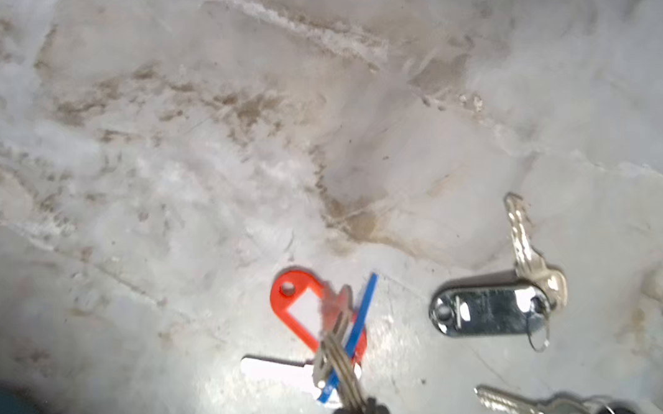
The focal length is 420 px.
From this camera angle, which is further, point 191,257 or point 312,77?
point 191,257

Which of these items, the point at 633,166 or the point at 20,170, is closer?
the point at 633,166

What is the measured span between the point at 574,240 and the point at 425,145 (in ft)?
0.238

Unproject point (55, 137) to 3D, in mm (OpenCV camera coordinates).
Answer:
(-108, -26, 173)

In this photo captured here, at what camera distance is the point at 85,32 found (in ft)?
0.528

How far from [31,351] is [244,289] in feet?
0.334

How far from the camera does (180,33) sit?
15.8 cm

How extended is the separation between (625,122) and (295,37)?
12.9 cm

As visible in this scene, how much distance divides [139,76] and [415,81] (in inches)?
4.11

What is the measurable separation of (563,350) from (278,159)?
0.475ft

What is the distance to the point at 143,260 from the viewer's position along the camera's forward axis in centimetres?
18.4

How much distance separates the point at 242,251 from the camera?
17.9 cm

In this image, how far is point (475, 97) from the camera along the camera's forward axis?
154 mm

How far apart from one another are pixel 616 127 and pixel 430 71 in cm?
7.5

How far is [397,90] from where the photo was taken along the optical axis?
0.156 m

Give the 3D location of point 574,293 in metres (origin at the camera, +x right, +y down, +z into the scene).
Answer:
(0.104, 0.034, 0.171)

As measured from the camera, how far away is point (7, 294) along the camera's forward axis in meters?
0.194

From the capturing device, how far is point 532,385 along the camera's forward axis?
18.5 cm

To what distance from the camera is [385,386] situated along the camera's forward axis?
190mm

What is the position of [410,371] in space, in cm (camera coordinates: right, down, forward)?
(3.6, 6.8, 18.7)

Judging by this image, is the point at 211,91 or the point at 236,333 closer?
the point at 211,91
